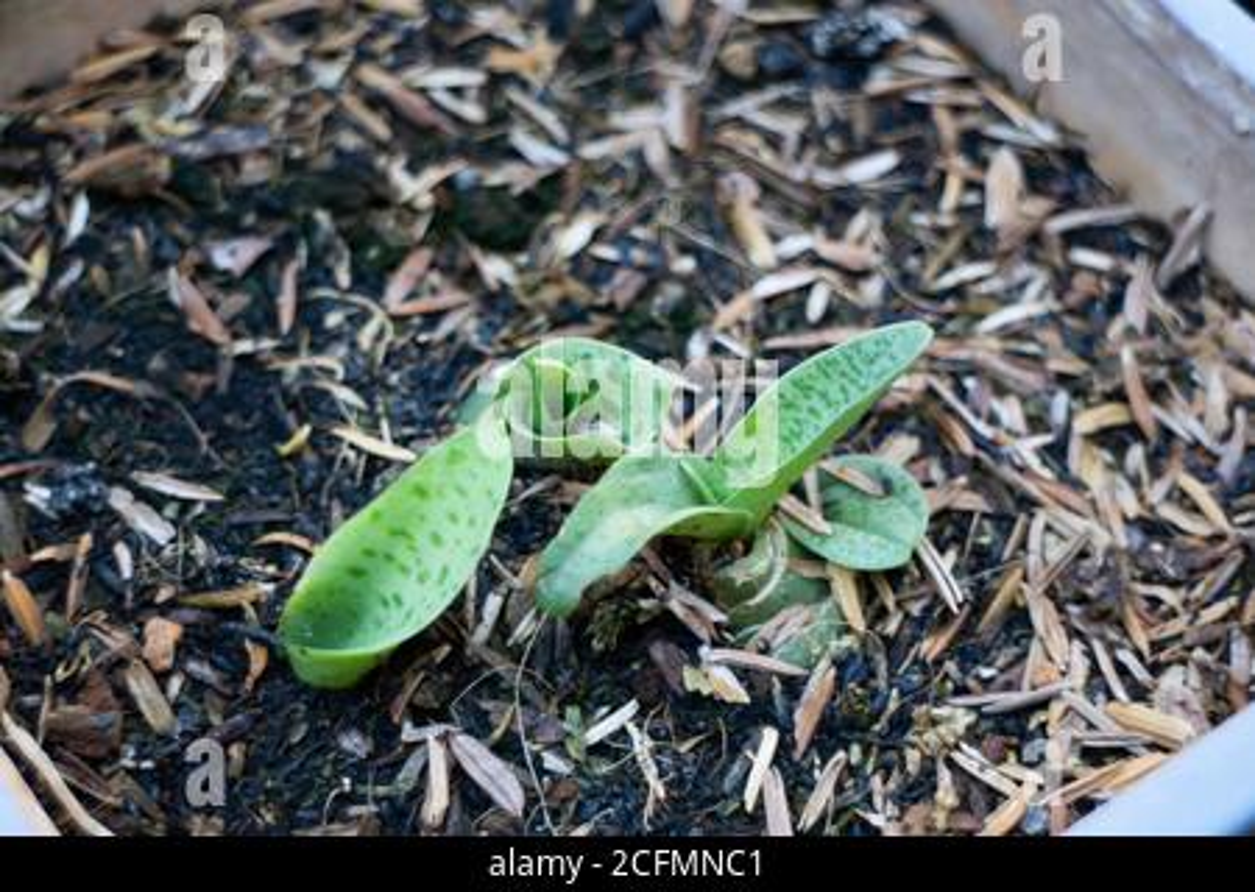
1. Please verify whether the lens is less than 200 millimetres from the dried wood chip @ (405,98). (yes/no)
no
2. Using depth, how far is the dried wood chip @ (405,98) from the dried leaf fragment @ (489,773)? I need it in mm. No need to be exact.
98 millimetres
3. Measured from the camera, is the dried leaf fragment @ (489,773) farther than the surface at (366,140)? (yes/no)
no
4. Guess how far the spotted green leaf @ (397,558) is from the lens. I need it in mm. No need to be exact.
283 millimetres
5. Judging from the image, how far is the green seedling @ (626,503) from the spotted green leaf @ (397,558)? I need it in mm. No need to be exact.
25 millimetres
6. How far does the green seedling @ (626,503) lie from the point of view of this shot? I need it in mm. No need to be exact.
292 millimetres
